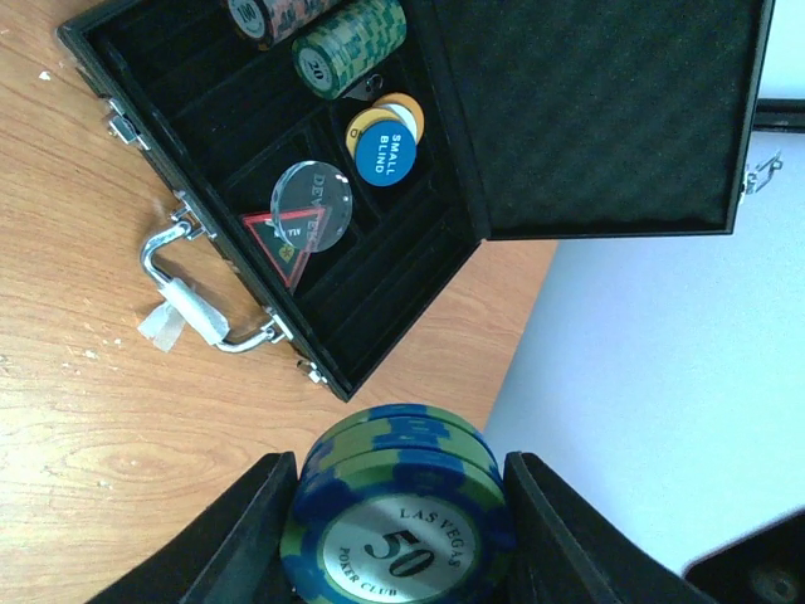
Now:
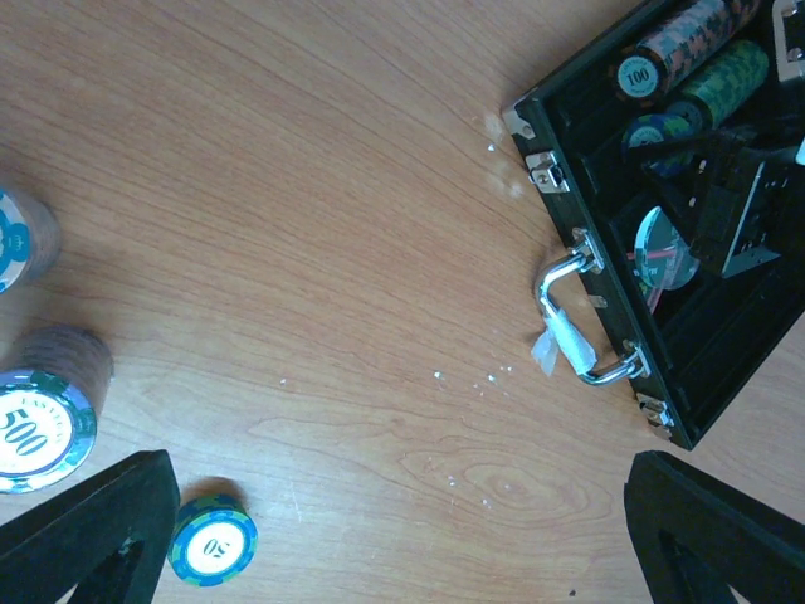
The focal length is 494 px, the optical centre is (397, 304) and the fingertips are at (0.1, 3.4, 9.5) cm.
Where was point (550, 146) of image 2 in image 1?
[107, 93]
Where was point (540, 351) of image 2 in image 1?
[152, 322]
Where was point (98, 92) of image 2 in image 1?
out of view
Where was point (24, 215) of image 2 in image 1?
out of view
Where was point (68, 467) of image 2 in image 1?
out of view
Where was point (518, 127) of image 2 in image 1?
[73, 59]
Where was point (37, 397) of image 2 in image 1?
out of view
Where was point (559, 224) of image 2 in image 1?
[164, 179]
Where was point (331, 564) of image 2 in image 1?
out of view
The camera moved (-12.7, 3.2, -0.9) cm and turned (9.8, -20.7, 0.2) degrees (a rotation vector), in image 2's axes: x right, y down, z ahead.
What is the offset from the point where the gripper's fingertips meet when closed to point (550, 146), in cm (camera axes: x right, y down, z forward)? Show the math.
Same point in image 1: (107, 93)
Lens distortion: small
Corrected for the turn = (107, 93) rotated by (-9.8, 20.7, -0.2) degrees = (321, 207)
Shift in x = 321 - 550 = -229 px
Pixels from centre = 321 - 397 = -76 px
Depth = (focal length * move right - pixels from centre * move ahead) / shift = (494 * (-12.7) - (-76) * (-0.9)) / (-229) = (-6273.8 - 68.4) / (-229) = -6342.2 / (-229) = 27.7 cm
Right of the camera = (x - centre x) * depth / focal length = (550 - 397) * 27.7 / 494 = 8.6 cm
Down from the camera = (y - centre y) * depth / focal length = (146 - 304) * 27.7 / 494 = -8.9 cm
From the fingertips = (right, down, depth) - fingertips = (8.6, -8.9, 27.7) - (0.1, 3.4, 9.5) = (8.5, -12.3, 18.2) cm
If I closed now, would that point be between the fingertips? no
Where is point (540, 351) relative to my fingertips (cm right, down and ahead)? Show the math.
Same point in image 1: (152, 322)
Lens distortion: small
Corrected for the turn = (152, 322) rotated by (-9.8, 20.7, -0.2) degrees = (346, 403)
Shift in x = 346 - 540 = -194 px
Pixels from centre = 346 - 397 = -51 px
Depth = (focal length * move right - pixels from centre * move ahead) / shift = (494 * (-12.7) - (-51) * (-0.9)) / (-194) = (-6273.8 - 45.9) / (-194) = -6319.7 / (-194) = 32.6 cm
Right of the camera = (x - centre x) * depth / focal length = (540 - 397) * 32.6 / 494 = 9.4 cm
Down from the camera = (y - centre y) * depth / focal length = (351 - 304) * 32.6 / 494 = 3.1 cm
From the fingertips = (right, down, depth) - fingertips = (9.4, 3.1, 32.6) - (0.1, 3.4, 9.5) = (9.3, -0.3, 23.1) cm
If I closed now, would that point be between the fingertips? no
